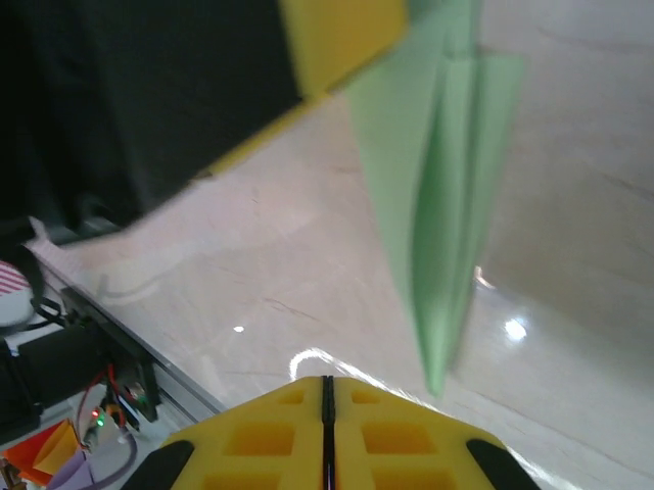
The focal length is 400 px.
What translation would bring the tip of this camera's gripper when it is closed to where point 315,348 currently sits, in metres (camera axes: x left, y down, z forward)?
(0.004, 0.008, 0.078)

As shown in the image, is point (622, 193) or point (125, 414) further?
point (125, 414)

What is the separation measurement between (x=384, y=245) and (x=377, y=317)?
0.028 m

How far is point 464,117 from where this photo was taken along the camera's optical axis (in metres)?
0.101

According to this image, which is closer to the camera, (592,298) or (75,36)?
(75,36)

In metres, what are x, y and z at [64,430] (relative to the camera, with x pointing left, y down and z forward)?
(0.473, 0.339, 0.732)

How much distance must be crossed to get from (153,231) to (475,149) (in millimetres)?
206

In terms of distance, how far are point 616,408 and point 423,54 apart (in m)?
0.100

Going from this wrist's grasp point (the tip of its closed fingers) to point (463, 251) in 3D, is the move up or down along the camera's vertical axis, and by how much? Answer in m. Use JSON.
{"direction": "up", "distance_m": 0.034}

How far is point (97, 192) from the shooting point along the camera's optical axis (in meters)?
0.076

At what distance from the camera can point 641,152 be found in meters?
0.079

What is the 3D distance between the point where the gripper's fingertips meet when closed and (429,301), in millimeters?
48

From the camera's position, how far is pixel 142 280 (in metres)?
0.285

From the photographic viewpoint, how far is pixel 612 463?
0.101 m

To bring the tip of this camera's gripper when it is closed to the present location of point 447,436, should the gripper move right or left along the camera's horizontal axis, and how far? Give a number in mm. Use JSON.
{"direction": "right", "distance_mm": 18}

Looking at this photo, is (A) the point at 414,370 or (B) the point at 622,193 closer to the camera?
(B) the point at 622,193

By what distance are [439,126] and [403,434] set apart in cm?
7.6

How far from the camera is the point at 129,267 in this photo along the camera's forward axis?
0.976 feet

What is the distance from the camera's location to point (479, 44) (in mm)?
94

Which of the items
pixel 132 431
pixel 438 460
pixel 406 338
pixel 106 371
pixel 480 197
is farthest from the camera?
pixel 132 431

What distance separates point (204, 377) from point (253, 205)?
142 millimetres

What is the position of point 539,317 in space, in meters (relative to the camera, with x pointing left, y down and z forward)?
(-0.056, 0.018, 0.103)

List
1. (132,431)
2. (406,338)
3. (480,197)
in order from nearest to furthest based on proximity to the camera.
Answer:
(480,197), (406,338), (132,431)

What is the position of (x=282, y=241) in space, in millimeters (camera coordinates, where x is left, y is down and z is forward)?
(16, -2, 165)

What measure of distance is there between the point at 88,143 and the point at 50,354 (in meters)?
0.345

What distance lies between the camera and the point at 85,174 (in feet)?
0.250

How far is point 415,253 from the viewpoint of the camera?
0.404ft
